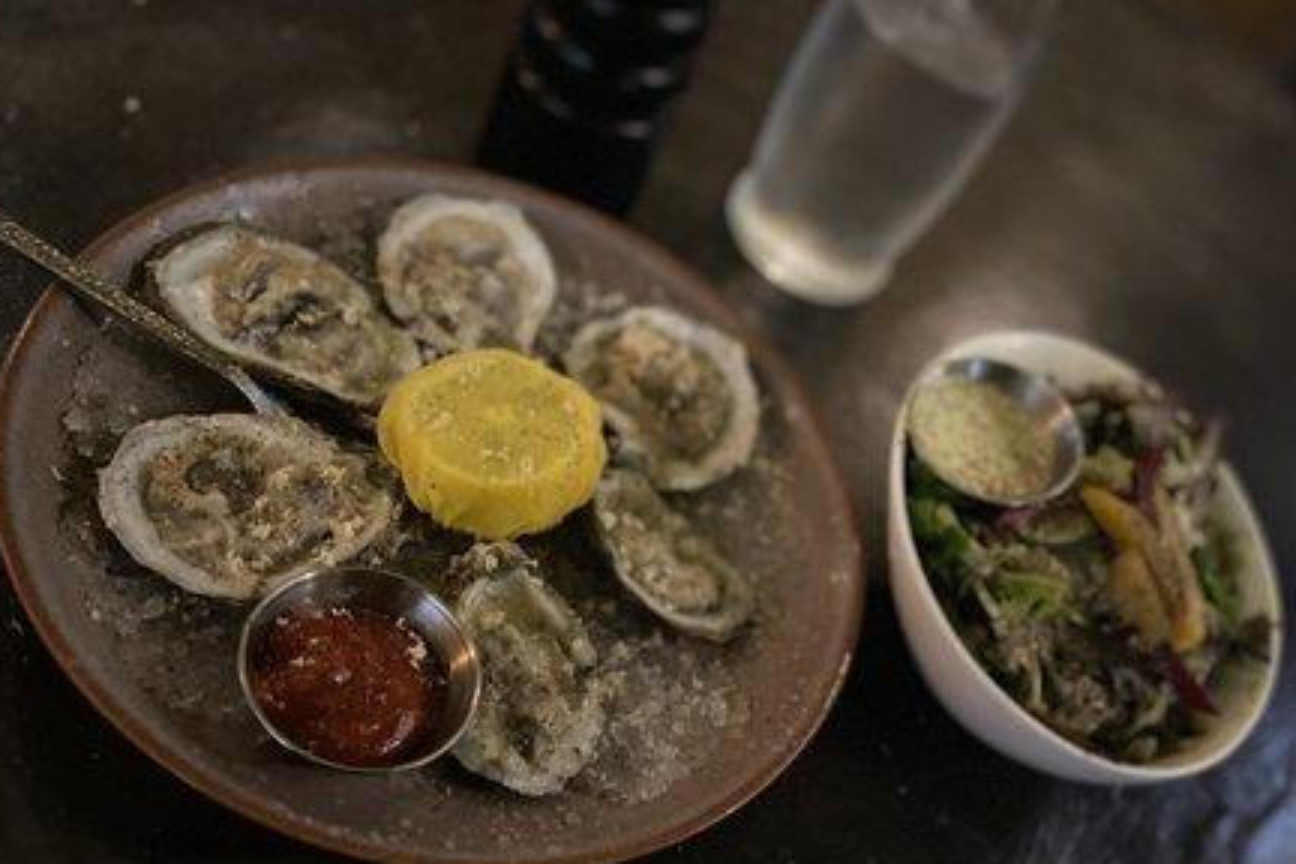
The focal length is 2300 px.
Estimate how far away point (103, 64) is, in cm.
82.0
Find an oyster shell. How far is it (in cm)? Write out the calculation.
Location: (238, 502)
Edge pixels: (100, 496), (397, 508)
Size in pixels = √((397 − 100)² + (508 − 496)²) = 297 px
Real size ≈ 8.7 cm
Depth = focal length × real size / size in pixels = 2300 × 8.7 / 297 = 67.4 cm
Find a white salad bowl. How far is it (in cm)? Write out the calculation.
Location: (985, 691)
Edge pixels: (931, 361), (1177, 775)
Size in pixels = √((1177 − 931)² + (775 − 361)²) = 482 px
Real size ≈ 15.8 cm
Depth = focal length × real size / size in pixels = 2300 × 15.8 / 482 = 75.4 cm
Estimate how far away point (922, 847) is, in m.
0.755
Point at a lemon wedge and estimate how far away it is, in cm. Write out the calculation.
Location: (493, 442)
Edge pixels: (379, 415), (604, 466)
Size in pixels = √((604 − 379)² + (466 − 415)²) = 231 px
Real size ≈ 7.1 cm
Depth = focal length × real size / size in pixels = 2300 × 7.1 / 231 = 70.7 cm
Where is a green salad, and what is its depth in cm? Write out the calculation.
Location: (1102, 580)
Edge pixels: (1072, 400), (1162, 754)
Size in pixels = √((1162 − 1072)² + (754 − 400)²) = 365 px
Real size ≈ 12.5 cm
Depth = focal length × real size / size in pixels = 2300 × 12.5 / 365 = 78.8 cm
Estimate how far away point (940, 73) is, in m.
0.848
